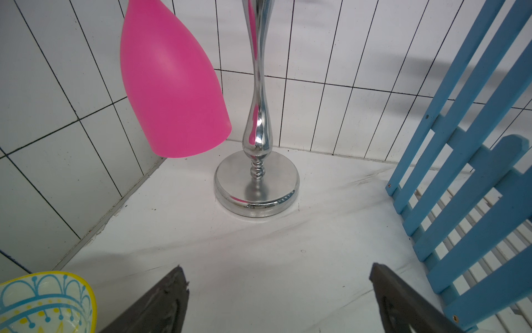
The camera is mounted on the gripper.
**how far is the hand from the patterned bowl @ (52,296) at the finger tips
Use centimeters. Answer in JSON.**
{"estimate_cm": 19.6}

